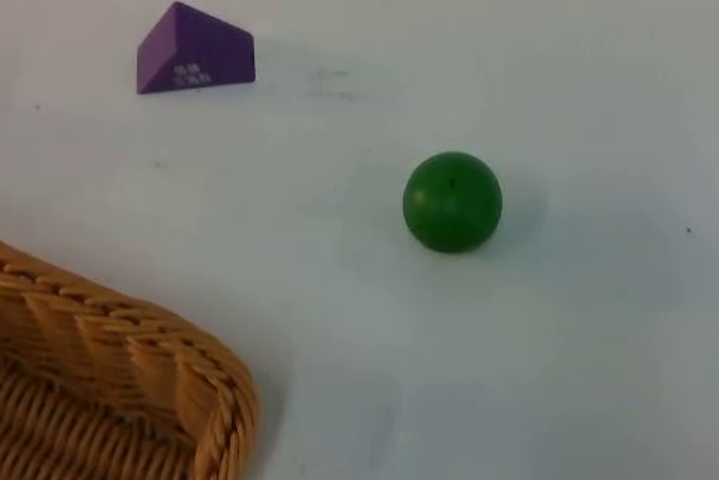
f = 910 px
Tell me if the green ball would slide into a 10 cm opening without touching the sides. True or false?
True.
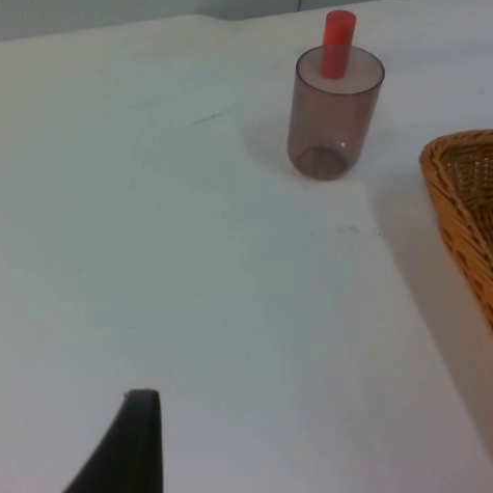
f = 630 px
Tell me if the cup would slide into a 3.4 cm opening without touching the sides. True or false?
False.
